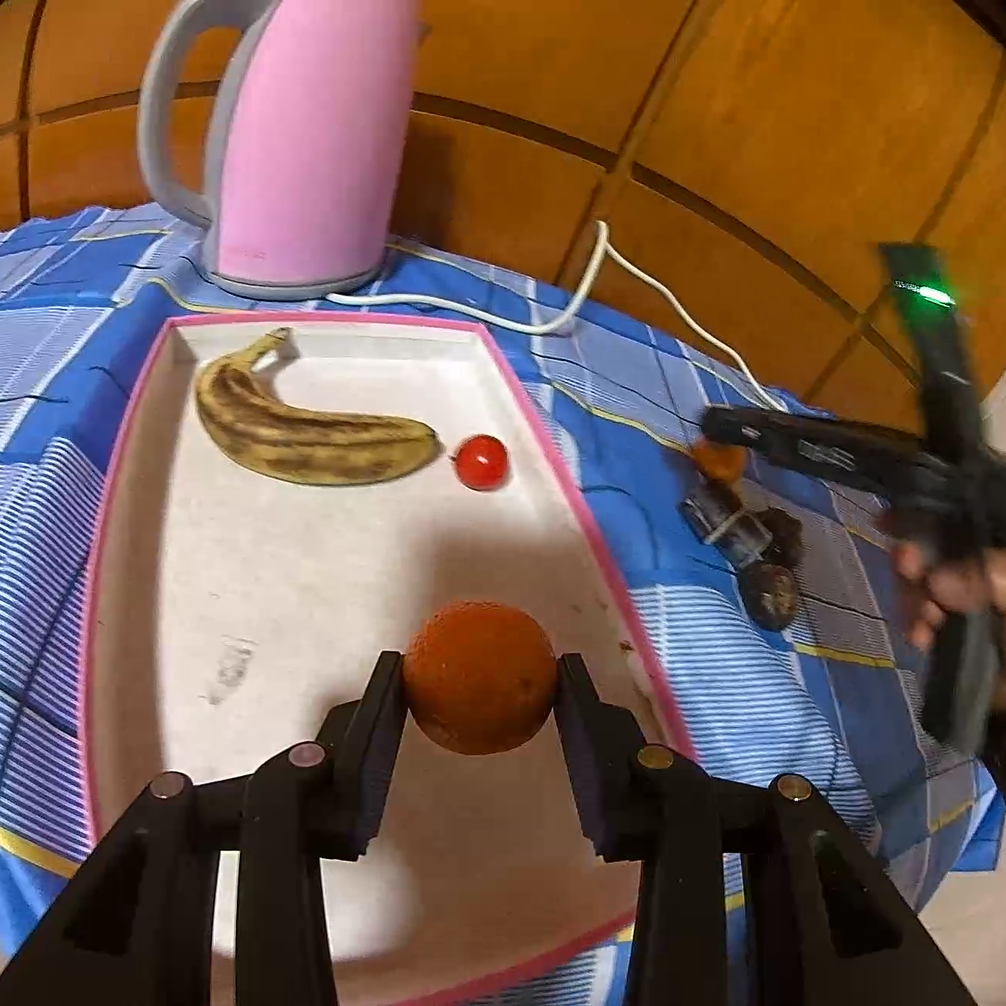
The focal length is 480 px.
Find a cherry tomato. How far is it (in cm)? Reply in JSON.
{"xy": [482, 463], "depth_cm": 20.7}
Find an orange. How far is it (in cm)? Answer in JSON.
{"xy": [478, 678], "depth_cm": 10.0}
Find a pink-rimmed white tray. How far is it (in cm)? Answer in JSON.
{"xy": [343, 333], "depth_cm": 24.4}
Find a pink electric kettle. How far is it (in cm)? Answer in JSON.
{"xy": [304, 155], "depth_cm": 20.2}
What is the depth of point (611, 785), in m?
0.070
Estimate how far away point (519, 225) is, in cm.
40.4
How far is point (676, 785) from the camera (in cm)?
6.6
